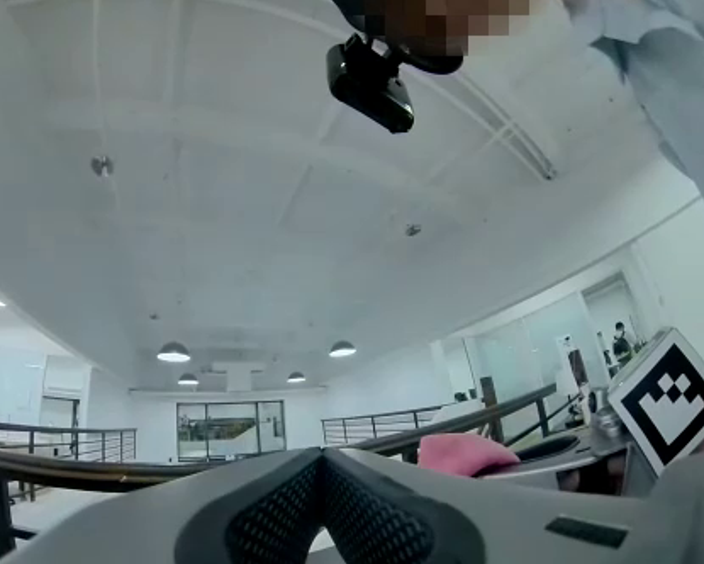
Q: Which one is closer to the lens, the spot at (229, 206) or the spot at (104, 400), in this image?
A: spot at (229, 206)
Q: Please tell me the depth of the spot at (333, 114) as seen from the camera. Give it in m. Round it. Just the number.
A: 2.2
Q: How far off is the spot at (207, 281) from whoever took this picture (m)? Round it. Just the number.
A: 4.0
